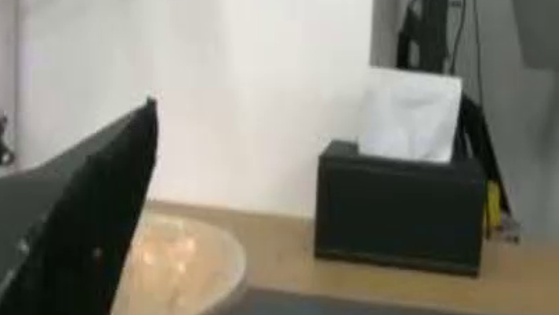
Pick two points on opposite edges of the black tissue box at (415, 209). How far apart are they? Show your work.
Physical size ≈ 19.3 cm
Opposite edges: (317, 198), (482, 218)
Apparent size = √((482 − 317)² + (218 − 198)²) = 166 px
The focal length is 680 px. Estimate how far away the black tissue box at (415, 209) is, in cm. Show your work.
Depth = focal length × physical size / apparent size = 680 × 19.3 / 166 = 79.1 cm
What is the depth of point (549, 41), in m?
2.11
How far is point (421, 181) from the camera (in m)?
0.79
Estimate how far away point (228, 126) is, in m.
0.98
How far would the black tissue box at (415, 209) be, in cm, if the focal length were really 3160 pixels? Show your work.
Depth = focal length × physical size / apparent size = 3160 × 19.3 / 166 = 367.4 cm
